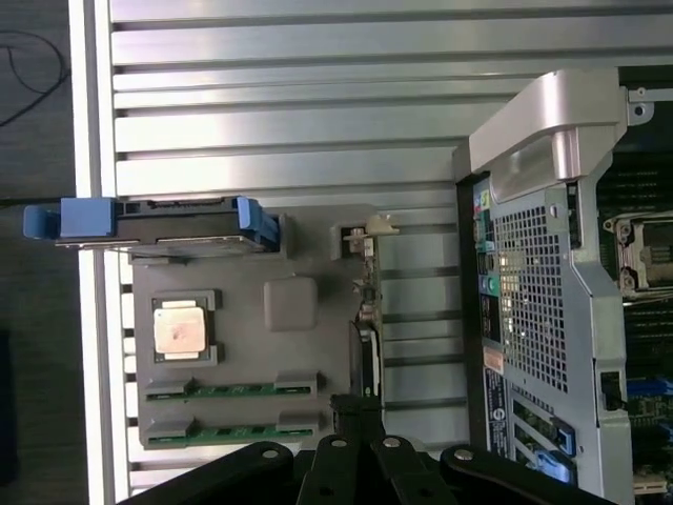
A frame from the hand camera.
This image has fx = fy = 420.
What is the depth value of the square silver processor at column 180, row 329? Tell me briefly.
About 14 in from the camera.
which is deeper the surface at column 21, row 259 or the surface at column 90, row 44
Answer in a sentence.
The surface at column 21, row 259, it's more distant.
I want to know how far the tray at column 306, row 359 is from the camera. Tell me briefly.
Around 14 in.
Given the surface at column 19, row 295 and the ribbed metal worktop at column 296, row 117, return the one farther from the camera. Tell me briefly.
The surface at column 19, row 295, by depth.
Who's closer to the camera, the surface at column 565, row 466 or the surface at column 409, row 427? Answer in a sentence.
The surface at column 565, row 466 is the nearer one.
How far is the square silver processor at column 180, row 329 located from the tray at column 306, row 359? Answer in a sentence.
I get 4 in.
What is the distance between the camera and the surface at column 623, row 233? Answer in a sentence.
Its depth is about 14 in.
